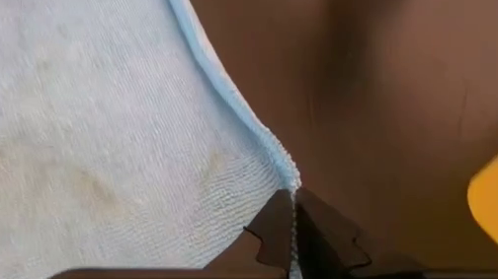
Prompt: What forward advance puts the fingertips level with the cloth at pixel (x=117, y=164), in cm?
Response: 5.3 cm

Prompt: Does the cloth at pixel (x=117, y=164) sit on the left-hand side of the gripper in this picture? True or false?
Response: true

